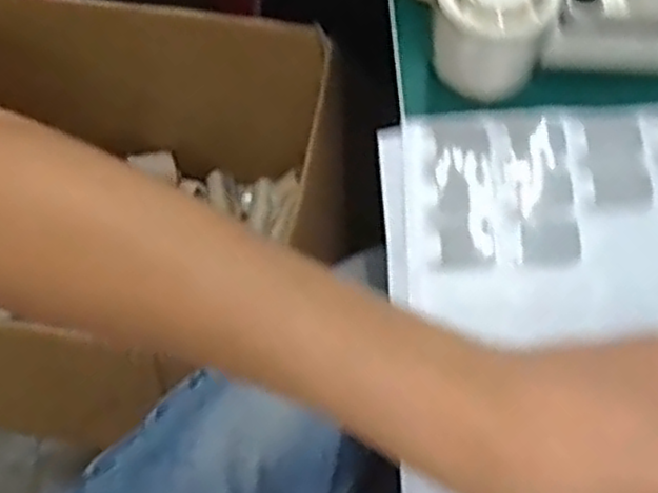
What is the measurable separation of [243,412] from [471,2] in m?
0.315

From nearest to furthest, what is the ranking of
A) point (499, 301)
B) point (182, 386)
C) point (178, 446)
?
point (499, 301), point (178, 446), point (182, 386)

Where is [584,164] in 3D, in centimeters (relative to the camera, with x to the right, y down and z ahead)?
(12.4, -4.0, 36.2)

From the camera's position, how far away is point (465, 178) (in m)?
0.368

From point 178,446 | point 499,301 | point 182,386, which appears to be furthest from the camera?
point 182,386

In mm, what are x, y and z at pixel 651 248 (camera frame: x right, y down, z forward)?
(146, 1, 340)

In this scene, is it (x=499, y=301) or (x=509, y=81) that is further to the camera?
(x=509, y=81)

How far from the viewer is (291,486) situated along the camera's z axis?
528 mm

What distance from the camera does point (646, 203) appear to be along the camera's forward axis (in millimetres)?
348

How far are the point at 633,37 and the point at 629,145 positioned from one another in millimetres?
52

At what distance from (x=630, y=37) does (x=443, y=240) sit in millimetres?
131

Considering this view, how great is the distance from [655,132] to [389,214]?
0.445 feet

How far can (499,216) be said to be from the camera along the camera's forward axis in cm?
35.8

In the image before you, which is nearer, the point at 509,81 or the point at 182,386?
the point at 509,81

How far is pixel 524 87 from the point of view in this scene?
0.381 m

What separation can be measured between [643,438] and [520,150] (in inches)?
7.03

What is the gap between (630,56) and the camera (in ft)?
1.190

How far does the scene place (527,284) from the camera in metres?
0.340

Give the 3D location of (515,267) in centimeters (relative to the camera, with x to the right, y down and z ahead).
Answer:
(8.5, 0.9, 34.4)

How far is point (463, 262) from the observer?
350 millimetres

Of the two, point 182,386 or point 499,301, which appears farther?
point 182,386

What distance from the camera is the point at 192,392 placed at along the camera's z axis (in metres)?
0.561

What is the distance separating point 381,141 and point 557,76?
9.5 cm
